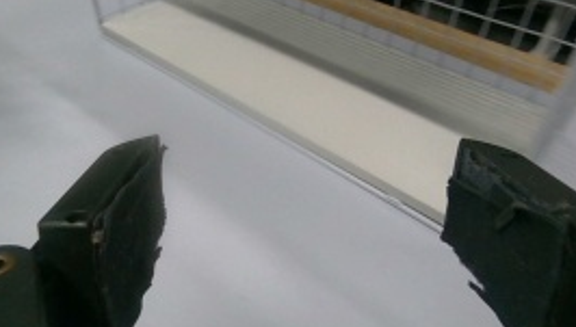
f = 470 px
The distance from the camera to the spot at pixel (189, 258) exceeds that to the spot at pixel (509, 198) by 20 cm.
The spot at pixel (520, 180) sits 8 cm from the camera.
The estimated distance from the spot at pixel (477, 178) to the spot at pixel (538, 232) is 2 cm.
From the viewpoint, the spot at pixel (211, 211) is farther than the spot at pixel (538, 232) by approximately 23 cm.
